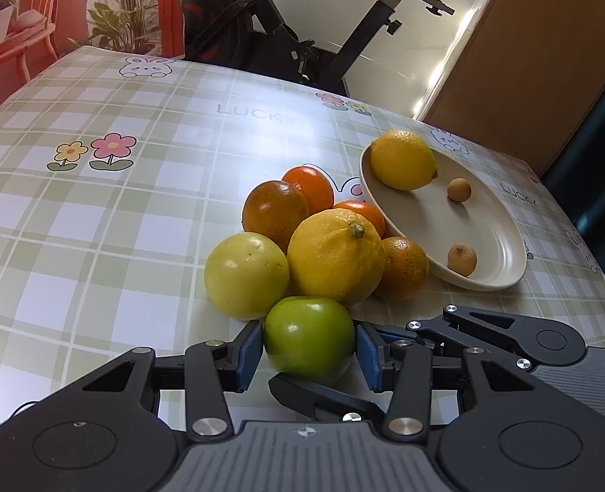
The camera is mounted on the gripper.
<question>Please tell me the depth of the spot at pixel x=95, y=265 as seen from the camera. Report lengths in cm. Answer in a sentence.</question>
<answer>In camera coordinates, the spot at pixel x=95, y=265 has a depth of 17 cm.</answer>
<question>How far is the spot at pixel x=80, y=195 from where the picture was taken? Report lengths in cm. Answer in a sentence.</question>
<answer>The camera is separated from the spot at pixel x=80, y=195 by 20 cm.</answer>
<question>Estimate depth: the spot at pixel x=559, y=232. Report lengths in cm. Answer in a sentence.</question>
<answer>The depth of the spot at pixel x=559, y=232 is 42 cm.</answer>
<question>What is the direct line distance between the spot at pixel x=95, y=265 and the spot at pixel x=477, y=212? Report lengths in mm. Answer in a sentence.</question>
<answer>The real-world distance between the spot at pixel x=95, y=265 and the spot at pixel x=477, y=212 is approximately 360 mm.</answer>
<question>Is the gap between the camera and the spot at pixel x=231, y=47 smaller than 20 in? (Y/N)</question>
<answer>N.</answer>
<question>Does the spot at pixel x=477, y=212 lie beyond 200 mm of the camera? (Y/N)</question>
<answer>Y.</answer>
